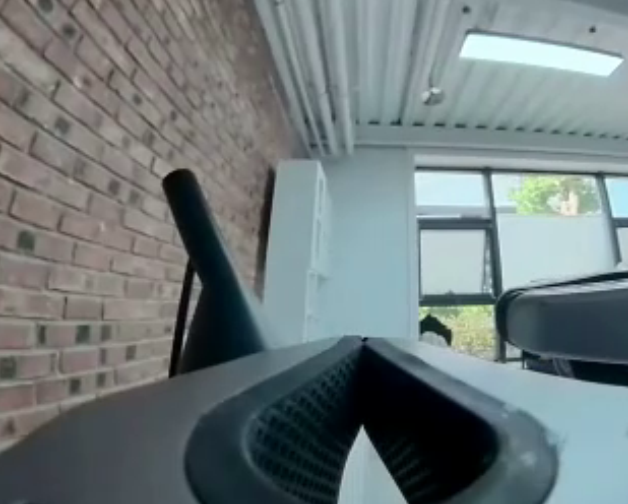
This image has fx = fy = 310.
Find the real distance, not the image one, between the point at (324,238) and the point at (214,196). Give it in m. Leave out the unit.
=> 1.13
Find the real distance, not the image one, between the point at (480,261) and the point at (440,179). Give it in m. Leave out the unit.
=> 1.03
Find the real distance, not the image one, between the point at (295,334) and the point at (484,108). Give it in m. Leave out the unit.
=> 2.72
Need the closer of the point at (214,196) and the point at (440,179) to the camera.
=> point at (214,196)
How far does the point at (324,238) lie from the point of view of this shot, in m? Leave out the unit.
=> 2.25
